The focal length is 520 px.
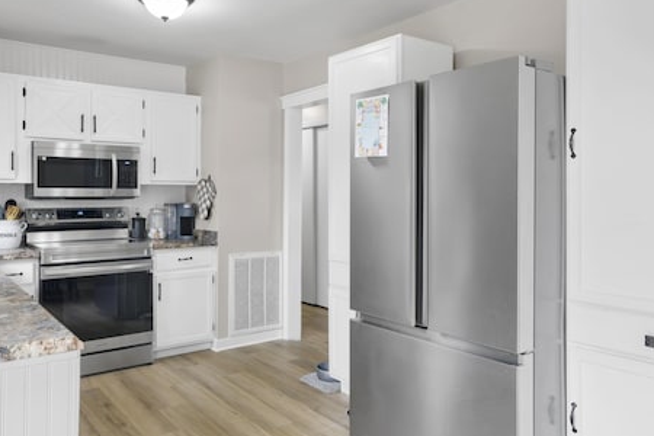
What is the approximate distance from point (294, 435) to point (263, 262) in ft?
6.40

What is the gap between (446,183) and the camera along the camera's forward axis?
227 centimetres

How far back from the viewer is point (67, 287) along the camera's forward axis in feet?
12.1

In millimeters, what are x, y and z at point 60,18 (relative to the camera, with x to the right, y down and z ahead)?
(-1796, -1346, 3408)

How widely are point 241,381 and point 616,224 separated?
8.74 feet

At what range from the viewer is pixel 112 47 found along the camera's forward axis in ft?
13.6

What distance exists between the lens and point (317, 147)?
243 inches

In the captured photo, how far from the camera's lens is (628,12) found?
196 centimetres

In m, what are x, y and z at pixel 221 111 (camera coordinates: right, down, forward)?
(-0.90, -0.91, 4.39)

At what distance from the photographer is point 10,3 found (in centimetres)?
313

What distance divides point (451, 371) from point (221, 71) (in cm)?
320

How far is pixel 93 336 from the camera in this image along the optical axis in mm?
3794

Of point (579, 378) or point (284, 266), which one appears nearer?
point (579, 378)

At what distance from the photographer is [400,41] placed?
295cm

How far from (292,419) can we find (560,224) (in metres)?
1.89

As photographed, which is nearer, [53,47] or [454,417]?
[454,417]

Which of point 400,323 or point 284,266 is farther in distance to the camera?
point 284,266

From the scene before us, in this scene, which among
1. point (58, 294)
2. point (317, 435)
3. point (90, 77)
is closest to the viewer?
point (317, 435)

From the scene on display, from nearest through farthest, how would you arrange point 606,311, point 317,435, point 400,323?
point 606,311 → point 400,323 → point 317,435

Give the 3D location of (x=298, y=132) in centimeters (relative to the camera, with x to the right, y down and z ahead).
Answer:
(-26, -78, 474)

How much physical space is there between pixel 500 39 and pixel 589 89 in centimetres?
100

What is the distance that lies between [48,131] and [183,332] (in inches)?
74.1

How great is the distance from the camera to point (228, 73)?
14.5ft
